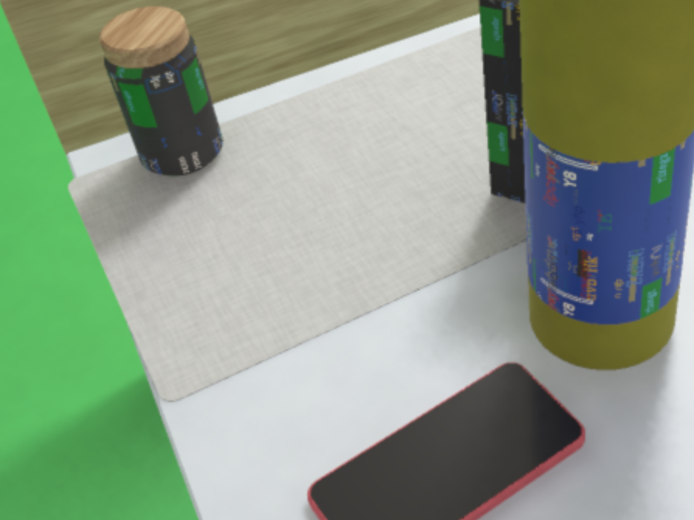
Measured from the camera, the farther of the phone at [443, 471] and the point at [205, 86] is the point at [205, 86].
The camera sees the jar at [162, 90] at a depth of 688 mm.
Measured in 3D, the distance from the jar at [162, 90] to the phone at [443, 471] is 327 mm.
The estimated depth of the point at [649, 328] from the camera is 546 mm.
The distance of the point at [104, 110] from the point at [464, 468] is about 737 mm.
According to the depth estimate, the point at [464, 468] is 526 mm from the camera.
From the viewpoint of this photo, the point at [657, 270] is 515 mm away.
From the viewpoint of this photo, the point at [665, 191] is 476 mm away.
